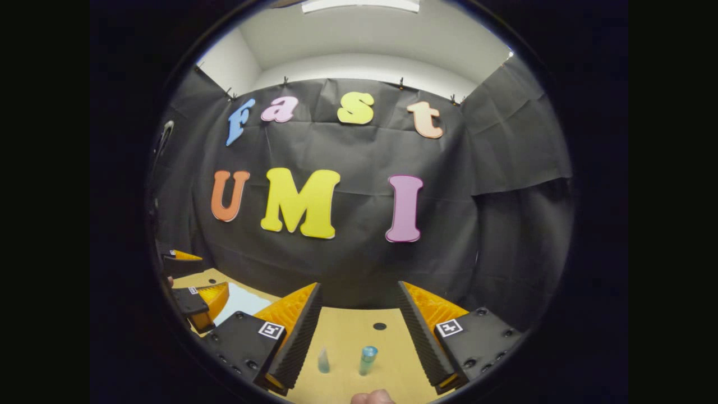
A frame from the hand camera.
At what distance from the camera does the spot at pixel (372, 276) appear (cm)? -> Depth: 78.9 cm.
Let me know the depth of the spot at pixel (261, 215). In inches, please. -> 31.6 in or so.
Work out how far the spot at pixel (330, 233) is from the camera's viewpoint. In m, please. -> 0.787 m or so.
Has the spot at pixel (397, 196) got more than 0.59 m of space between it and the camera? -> Yep.
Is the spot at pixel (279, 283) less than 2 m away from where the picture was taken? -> Yep.
